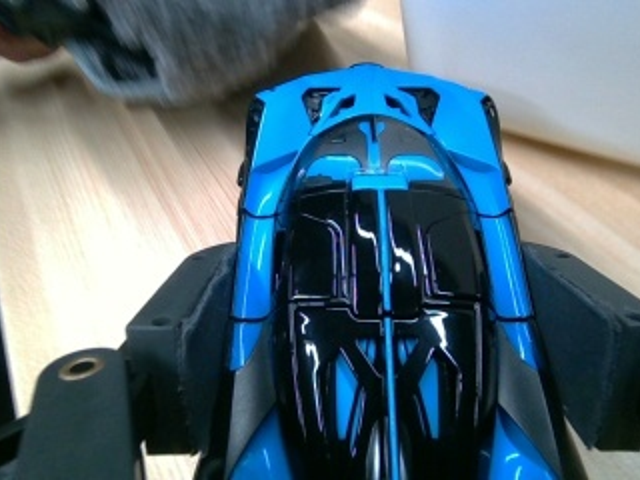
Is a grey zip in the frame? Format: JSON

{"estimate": false}

Where in the image can you see the car? Format: JSON

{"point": [379, 291]}

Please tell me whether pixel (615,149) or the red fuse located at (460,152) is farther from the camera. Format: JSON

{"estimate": null}

